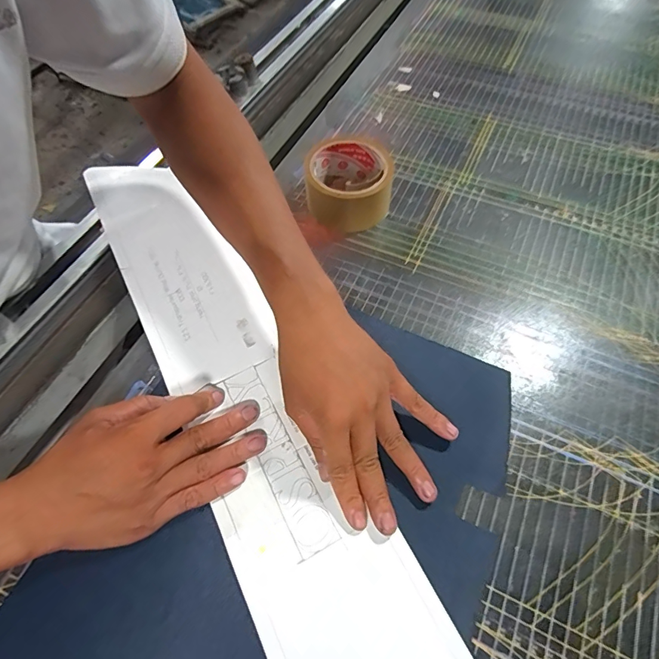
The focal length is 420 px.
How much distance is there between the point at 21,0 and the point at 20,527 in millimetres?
313

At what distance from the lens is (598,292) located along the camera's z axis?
407mm

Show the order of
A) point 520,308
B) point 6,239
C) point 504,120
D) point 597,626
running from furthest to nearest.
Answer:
point 504,120 → point 520,308 → point 6,239 → point 597,626

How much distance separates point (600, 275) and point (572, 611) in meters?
0.298

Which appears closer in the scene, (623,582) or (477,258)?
(623,582)

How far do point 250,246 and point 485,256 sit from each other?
0.249 meters

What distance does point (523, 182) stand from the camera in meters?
0.492

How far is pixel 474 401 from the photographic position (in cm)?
35.5

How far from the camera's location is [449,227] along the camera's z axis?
17.95 inches

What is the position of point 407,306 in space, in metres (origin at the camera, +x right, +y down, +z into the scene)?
(0.074, -0.022, 0.403)

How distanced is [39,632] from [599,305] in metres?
0.515

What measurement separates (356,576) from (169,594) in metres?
0.128

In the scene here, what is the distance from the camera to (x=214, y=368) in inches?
14.79

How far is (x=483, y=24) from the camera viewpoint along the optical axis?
678 mm

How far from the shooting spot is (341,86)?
0.596 metres

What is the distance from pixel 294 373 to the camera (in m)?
0.302

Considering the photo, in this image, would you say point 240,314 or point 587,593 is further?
point 240,314

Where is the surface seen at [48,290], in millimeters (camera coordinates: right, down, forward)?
(-263, -36, 395)

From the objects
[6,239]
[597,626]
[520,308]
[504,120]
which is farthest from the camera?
[504,120]

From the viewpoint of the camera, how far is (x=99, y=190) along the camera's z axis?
44.5cm

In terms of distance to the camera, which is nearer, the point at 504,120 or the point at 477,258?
the point at 477,258

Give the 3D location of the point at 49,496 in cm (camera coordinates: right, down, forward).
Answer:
(-18.2, 10.9, 27.4)

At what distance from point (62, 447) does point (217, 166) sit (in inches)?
9.17
